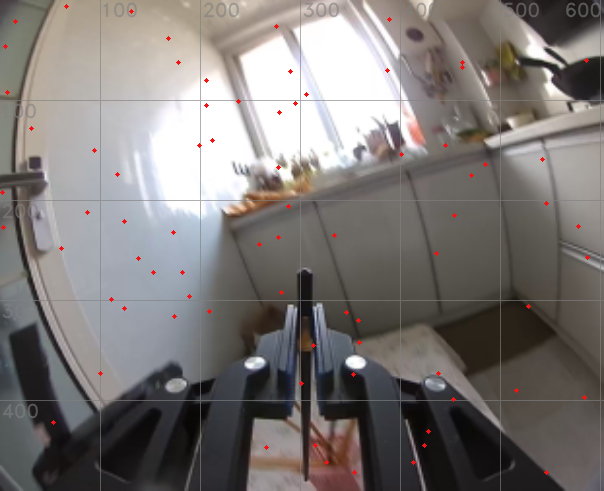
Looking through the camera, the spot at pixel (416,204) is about 923 millimeters away.
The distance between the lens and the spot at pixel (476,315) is 958 millimeters.
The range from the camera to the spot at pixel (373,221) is 976 millimeters.
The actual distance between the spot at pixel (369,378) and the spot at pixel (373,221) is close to 956 millimeters.
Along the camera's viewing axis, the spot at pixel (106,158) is 534 millimeters out.
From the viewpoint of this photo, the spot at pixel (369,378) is 67 millimeters away.
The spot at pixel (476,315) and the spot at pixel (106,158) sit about 1540 millimeters from each other.
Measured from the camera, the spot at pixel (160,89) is 808 millimeters away.
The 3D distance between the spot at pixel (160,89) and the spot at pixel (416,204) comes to 1163 millimeters.
